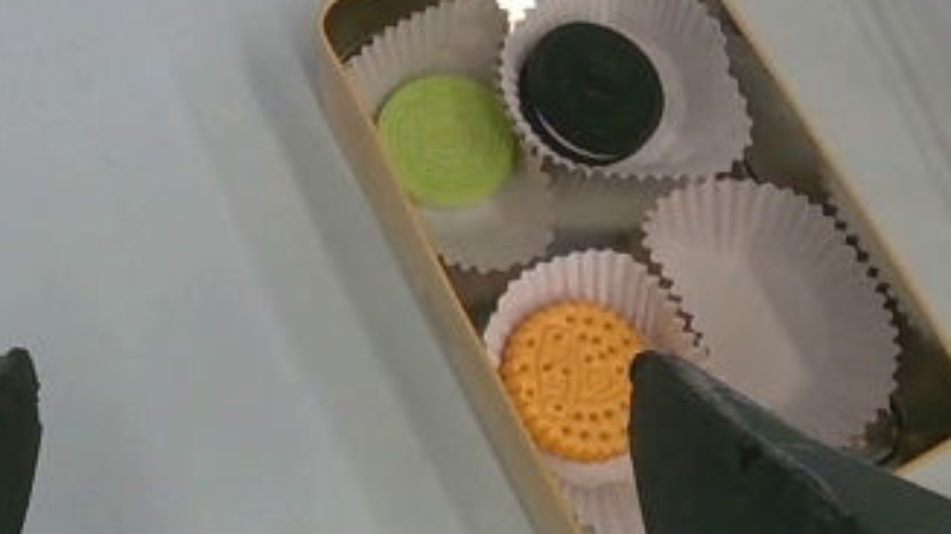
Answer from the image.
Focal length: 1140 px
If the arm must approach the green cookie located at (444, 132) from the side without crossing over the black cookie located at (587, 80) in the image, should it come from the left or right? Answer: Left
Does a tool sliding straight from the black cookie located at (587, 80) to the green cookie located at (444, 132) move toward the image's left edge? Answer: Yes
